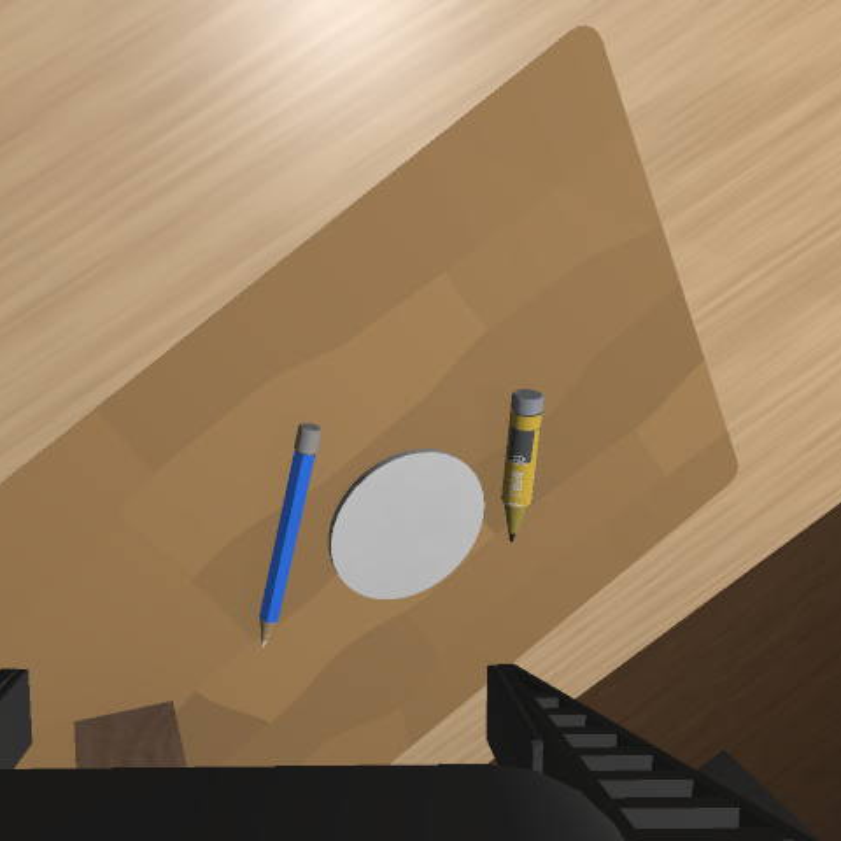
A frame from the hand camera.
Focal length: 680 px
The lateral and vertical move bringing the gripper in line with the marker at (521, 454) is 11.5 cm right and 1.0 cm up.
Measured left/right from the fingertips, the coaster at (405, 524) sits 5.7 cm right.
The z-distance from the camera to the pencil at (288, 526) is 31.9 cm.
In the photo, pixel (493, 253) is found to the right of the gripper.
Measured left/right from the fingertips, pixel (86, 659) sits 9.7 cm left.
